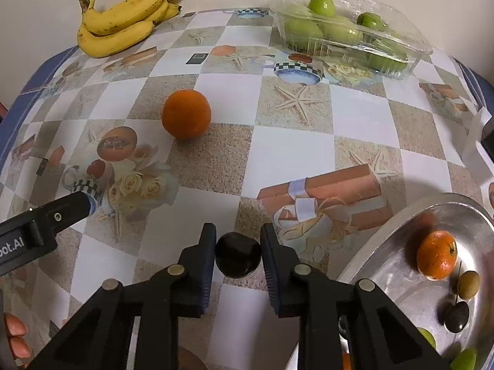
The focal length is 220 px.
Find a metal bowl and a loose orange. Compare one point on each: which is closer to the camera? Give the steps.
Metal bowl: at (391, 270), depth ~ 11.2 cm
Loose orange: at (185, 114), depth ~ 15.2 cm
Comparison: 11.2 < 15.2
Answer: metal bowl
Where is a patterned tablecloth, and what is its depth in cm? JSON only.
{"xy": [292, 151], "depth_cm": 16.2}
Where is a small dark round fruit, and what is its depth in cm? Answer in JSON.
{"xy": [237, 259], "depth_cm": 11.5}
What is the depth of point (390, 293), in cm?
10.6
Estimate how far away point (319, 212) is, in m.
0.140
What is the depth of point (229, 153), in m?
0.168
